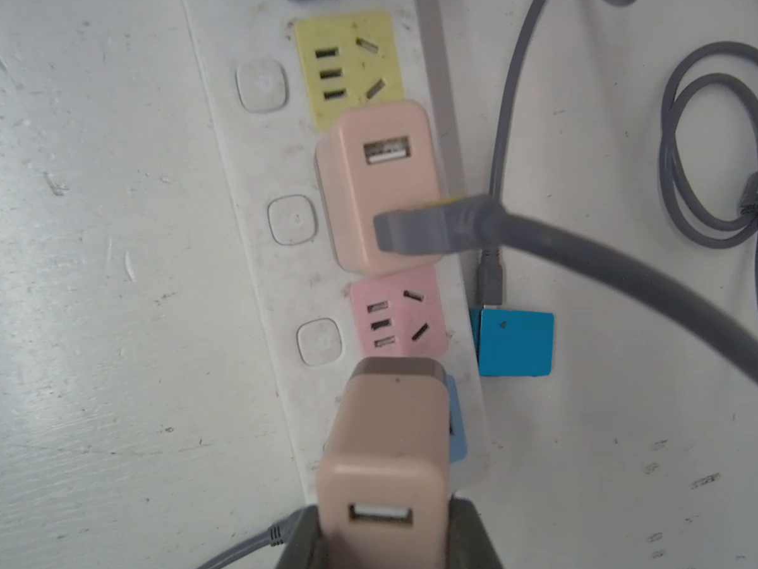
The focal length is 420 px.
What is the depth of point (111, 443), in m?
0.177
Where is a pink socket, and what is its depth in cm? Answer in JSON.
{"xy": [393, 312], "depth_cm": 15.8}
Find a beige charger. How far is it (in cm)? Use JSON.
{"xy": [382, 462], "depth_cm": 7.3}
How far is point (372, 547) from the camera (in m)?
0.073
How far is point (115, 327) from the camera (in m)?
0.173
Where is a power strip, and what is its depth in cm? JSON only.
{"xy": [229, 16], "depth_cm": 13.8}
